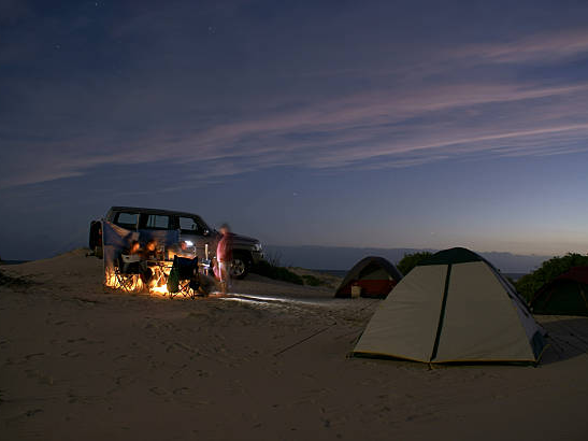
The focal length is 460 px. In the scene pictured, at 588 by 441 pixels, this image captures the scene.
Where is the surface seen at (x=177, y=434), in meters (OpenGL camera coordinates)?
(-0.98, -1.79, -3.84)

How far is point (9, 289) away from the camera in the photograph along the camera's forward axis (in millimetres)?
10500

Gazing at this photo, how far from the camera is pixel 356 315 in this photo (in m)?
10.6

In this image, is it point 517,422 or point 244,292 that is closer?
point 517,422

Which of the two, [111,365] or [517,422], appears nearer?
[517,422]

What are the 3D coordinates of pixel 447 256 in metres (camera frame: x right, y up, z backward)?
(2.32, -0.55, -6.99)

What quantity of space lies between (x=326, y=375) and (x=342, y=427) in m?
1.64

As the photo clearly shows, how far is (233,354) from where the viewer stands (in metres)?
6.71

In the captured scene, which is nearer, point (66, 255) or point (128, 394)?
point (128, 394)

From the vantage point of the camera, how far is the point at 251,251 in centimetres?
1563

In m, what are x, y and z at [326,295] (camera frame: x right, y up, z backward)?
(1.07, -2.50, -15.36)

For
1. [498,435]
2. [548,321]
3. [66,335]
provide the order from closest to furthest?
[498,435]
[66,335]
[548,321]

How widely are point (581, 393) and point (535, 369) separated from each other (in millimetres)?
903

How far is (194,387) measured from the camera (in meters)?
5.12

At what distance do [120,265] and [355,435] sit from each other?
10.2m

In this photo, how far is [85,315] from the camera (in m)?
8.66

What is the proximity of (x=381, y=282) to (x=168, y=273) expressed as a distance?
644cm

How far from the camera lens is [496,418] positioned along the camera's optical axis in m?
4.18

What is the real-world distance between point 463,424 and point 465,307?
250 centimetres

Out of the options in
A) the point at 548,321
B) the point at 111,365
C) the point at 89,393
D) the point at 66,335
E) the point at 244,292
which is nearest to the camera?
the point at 89,393

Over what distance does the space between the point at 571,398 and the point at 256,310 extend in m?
6.86

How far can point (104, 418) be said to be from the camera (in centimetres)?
414

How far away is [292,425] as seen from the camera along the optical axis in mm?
4070
